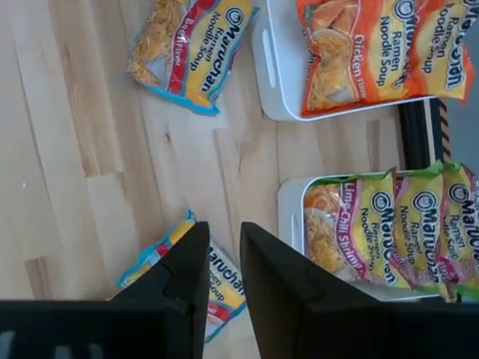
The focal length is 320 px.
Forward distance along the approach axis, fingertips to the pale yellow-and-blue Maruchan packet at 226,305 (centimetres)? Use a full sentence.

To be level with the pale yellow-and-blue Maruchan packet at 226,305, the gripper must still advance 20.5 centimetres.

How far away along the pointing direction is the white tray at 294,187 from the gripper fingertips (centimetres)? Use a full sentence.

To be level with the white tray at 294,187, the gripper must still advance 24.3 centimetres.

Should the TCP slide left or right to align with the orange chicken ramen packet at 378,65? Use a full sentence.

Aligning the TCP with the orange chicken ramen packet at 378,65 requires a shift to the right.

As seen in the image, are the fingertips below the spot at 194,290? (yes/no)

No.

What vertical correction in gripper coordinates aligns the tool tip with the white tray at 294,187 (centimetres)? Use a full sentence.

The up/down offset of the white tray at 294,187 from the tool axis, in the tool frame, is 7.8 centimetres down.

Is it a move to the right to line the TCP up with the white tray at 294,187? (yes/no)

Yes

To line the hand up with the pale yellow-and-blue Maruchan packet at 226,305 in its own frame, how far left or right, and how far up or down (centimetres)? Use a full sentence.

The sideways and vertical offset from the gripper's axis to the pale yellow-and-blue Maruchan packet at 226,305 is 2.4 centimetres to the right and 21.0 centimetres down.

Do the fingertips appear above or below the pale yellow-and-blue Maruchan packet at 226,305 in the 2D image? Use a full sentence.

In the 2D image, the fingertips are above the pale yellow-and-blue Maruchan packet at 226,305.

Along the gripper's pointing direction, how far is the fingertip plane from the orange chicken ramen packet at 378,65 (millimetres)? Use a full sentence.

The approach depth from the fingertips to the orange chicken ramen packet at 378,65 is about 251 millimetres.

